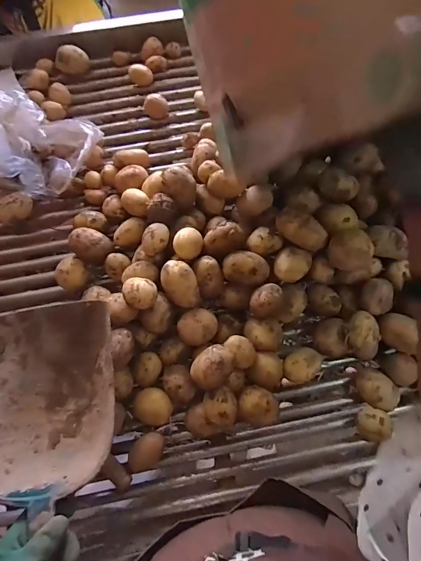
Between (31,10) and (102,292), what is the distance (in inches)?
29.15

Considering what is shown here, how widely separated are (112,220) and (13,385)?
12.16 inches

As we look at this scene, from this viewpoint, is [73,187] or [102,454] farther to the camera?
[73,187]

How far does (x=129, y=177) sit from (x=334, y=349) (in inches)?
17.96

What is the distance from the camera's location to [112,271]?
566mm

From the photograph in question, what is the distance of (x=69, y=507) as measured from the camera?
391 millimetres

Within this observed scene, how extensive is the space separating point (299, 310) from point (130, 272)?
28.0 cm

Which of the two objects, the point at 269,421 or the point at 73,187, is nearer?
the point at 269,421

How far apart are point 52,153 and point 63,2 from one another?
434 millimetres

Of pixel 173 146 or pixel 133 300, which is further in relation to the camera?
pixel 173 146

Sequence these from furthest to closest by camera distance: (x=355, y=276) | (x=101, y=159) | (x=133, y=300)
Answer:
(x=101, y=159) > (x=355, y=276) > (x=133, y=300)

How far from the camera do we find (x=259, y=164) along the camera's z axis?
0.976 feet

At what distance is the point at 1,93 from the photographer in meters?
0.574

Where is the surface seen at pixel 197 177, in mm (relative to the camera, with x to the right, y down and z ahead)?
(-24, -187, 594)

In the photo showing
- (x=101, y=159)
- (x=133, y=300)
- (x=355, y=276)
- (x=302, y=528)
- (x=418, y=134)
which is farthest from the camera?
(x=101, y=159)

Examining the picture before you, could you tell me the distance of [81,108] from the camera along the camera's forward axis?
709mm

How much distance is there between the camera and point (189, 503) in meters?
0.504

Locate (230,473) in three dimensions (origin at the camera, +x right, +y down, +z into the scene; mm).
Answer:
(30, 296, 514)

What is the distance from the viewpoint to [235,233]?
0.523 meters

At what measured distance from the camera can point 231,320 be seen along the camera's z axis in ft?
1.793

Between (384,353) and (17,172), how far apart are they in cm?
71.2

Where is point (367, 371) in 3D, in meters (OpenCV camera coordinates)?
(0.244, 0.141, 0.524)

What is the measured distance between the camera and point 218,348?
1.556 ft
